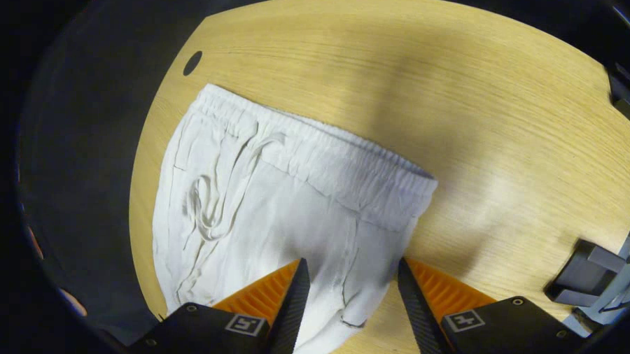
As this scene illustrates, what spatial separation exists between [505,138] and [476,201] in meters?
0.06

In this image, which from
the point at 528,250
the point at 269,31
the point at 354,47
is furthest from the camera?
the point at 269,31

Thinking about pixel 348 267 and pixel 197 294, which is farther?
pixel 197 294

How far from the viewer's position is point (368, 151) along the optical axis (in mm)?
152

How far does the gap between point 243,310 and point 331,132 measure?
0.14 m

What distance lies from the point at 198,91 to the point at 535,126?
0.39 metres

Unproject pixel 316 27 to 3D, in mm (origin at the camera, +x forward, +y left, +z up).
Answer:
(194, 6, 184)

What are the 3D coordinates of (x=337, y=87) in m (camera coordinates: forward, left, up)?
(0.173, -0.017, 0.084)

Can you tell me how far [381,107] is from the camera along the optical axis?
0.15m

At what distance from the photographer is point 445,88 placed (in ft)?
0.43

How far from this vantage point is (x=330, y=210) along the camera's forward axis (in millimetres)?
157

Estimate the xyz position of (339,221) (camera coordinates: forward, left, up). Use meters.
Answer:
(0.153, -0.016, -0.035)

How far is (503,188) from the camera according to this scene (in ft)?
0.35

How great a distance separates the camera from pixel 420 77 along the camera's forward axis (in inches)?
5.53

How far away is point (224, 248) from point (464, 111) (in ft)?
0.82

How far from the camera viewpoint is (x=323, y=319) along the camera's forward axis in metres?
0.15

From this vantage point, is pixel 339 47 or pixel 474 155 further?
pixel 339 47

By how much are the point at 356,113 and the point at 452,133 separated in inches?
2.90

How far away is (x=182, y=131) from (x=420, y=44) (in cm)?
29.8

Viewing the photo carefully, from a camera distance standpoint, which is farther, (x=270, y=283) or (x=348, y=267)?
(x=348, y=267)

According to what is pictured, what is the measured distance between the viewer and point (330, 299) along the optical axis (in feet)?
0.49

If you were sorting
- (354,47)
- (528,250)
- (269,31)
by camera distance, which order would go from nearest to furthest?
(528,250) → (354,47) → (269,31)

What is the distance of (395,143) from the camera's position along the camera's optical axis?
14.7 centimetres
